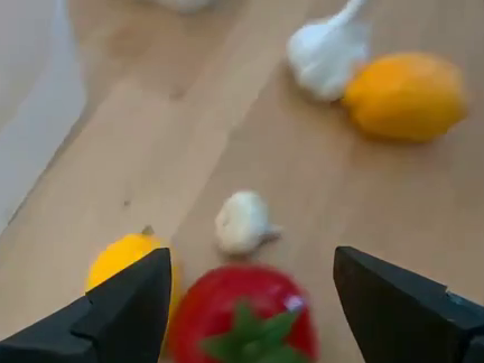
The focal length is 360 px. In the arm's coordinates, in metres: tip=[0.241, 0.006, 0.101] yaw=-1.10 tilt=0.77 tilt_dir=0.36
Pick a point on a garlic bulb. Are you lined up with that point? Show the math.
Garlic bulb: pixel (242, 222)
Where the gripper would land if it went straight down: (230, 295)
Gap right in the picture ≈ 0.012 m
Gap up in the picture ≈ 0.046 m
Picture right, in the arm's axes = (cos(yaw), sin(yaw)) = (cos(-1.10), sin(-1.10)) = (0.454, -0.891)
Picture up, in the arm's axes = (-sin(yaw), cos(yaw)) = (0.891, 0.454)
Move = gap right * picture right + gap up * picture up = 0.012 * (0.454, -0.891) + 0.046 * (0.891, 0.454) = (0.046, 0.010) m
New position = tip + move = (0.241, 0.006) + (0.046, 0.010) = (0.287, 0.016) m
Length of the move = sqrt(0.046^2 + 0.010^2) = 0.047 m
Lined up (within 0.02 m)? 0.047 >= 0.02, so no
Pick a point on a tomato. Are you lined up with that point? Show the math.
Tomato: pixel (242, 337)
Where the gripper would land if it went straight down: (230, 295)
Gap right in the picture ≈ 0.004 m
Gap up in the picture ≈ -0.017 m
Picture right, in the arm's axes = (cos(yaw), sin(yaw)) = (cos(-1.10), sin(-1.10)) = (0.454, -0.891)
Picture up, in the arm's axes = (-sin(yaw), cos(yaw)) = (0.891, 0.454)
Move = gap right * picture right + gap up * picture up = 0.004 * (0.454, -0.891) + (-0.017) * (0.891, 0.454) = (-0.013, -0.011) m
New position = tip + move = (0.241, 0.006) + (-0.013, -0.011) = (0.228, -0.005) m
Length of the move = sqrt((-0.013)^2 + (-0.011)^2) = 0.017 m
Lined up (within 0.02 m)? 0.017 < 0.02, so yes
